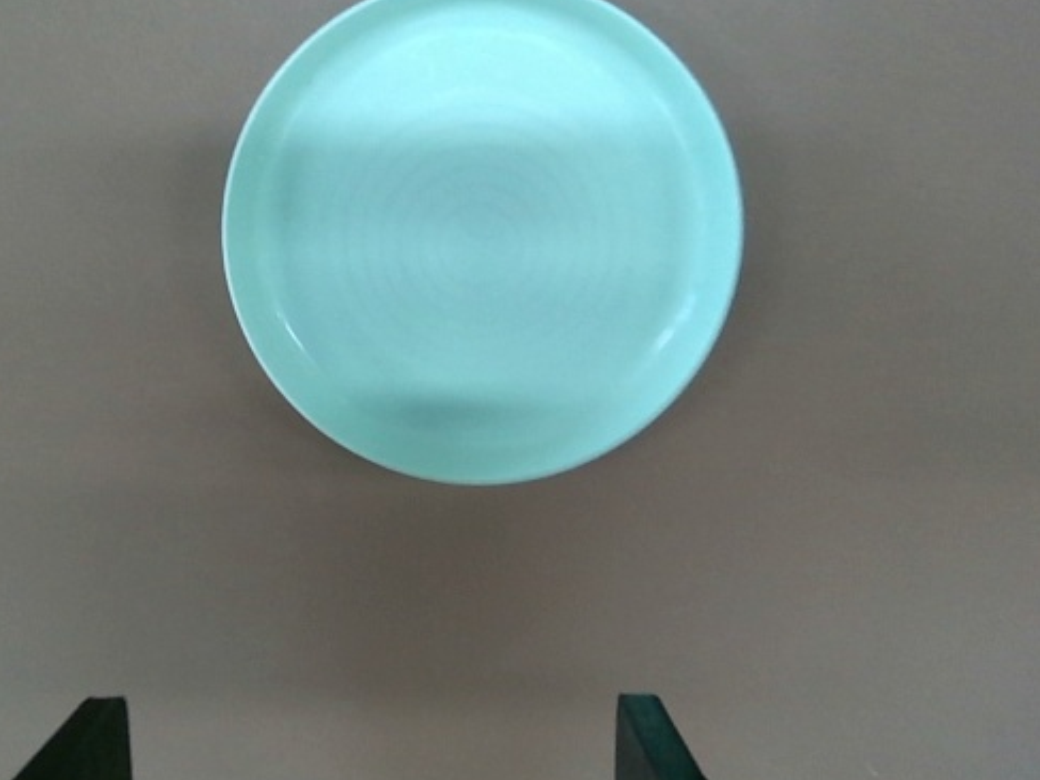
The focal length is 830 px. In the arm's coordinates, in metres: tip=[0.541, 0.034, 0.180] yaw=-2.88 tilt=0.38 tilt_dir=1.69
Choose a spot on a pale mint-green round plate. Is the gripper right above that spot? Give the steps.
Pale mint-green round plate: pixel (484, 218)
Where the gripper would land: (423, 350)
Gap right in the image: about 0.024 m
Gap up in the image: about 0.052 m
Image right, in the arm's axes = (cos(yaw), sin(yaw)) = (cos(-2.88), sin(-2.88)) = (-0.966, -0.259)
Image up, in the arm's axes = (-sin(yaw), cos(yaw)) = (0.259, -0.966)
Move = gap right * image right + gap up * image up = 0.024 * (-0.966, -0.259) + 0.052 * (0.259, -0.966) = (-0.010, -0.056) m
Goal = tip + move = (0.541, 0.034) + (-0.010, -0.056) = (0.531, -0.022) m
Distance to move = sqrt((-0.010)^2 + (-0.056)^2) = 0.057 m
Lined up (within 0.02 m)? 0.057 >= 0.02, so no
